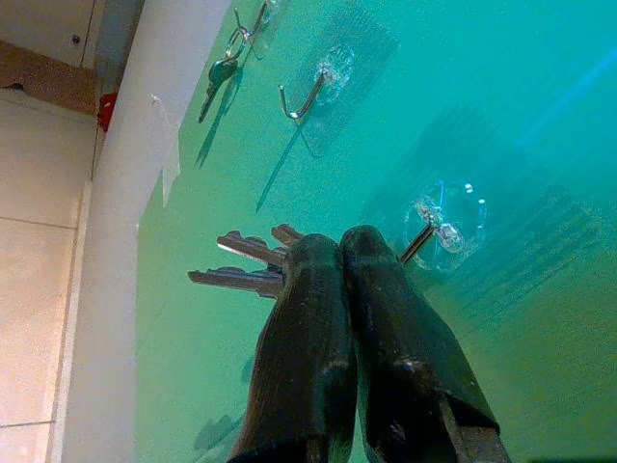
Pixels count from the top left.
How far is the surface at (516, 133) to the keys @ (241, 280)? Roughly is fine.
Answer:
approximately 9 cm
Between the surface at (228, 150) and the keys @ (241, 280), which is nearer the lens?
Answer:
the keys @ (241, 280)
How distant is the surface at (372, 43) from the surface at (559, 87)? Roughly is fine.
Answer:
approximately 9 cm
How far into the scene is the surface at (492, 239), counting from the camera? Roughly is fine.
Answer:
approximately 12 cm
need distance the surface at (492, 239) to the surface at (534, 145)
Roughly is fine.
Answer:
approximately 3 cm
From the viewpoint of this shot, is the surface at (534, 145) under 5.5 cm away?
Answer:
no
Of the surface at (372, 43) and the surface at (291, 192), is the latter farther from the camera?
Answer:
yes
